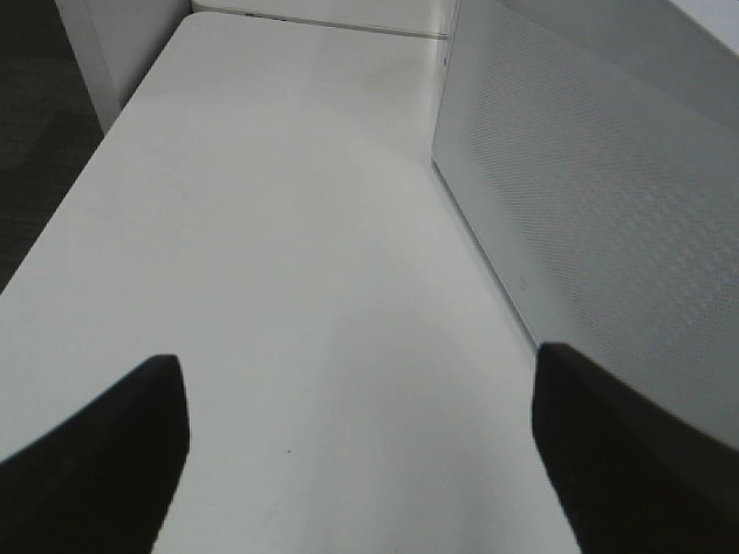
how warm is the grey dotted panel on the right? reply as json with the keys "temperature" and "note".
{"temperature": null, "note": "can't tell the panel's temperature from a photo"}
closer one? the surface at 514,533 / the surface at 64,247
surface at 514,533
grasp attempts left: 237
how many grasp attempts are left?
237 grasp attempts
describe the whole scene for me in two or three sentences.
a smooth, pale surface fills most of the view, with a grey panel covered in tiny dots or holes along the right side. two dark, blurry gripper fingertips poke in from the bottom corners. there's a dark area in the upper left, and no loose items are sitting on the pale surface.
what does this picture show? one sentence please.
it's a close view of a plain pale surface next to a grey speckled panel, with dark gripper tips at the bottom corners.
